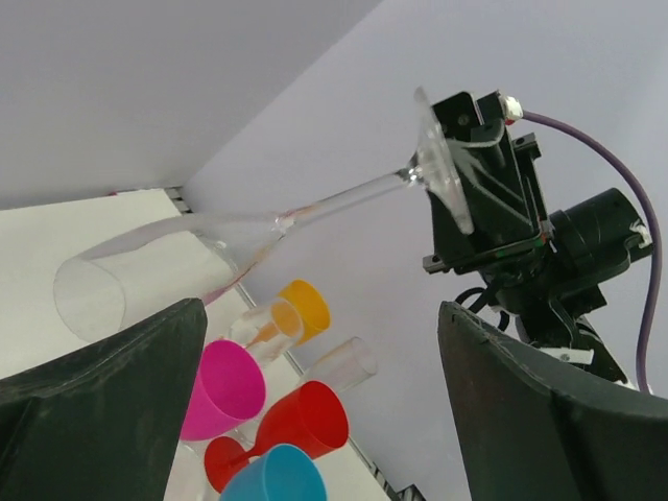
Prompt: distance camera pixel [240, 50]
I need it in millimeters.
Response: roughly 582 millimeters

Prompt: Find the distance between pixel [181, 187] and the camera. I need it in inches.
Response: roughly 34.6 inches

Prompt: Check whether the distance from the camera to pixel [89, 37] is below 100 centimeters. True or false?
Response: true

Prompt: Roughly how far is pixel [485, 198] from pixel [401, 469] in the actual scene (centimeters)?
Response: roughly 78.6 centimeters

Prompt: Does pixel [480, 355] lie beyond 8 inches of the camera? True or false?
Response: false

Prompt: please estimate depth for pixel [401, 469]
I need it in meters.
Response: roughly 0.877 meters

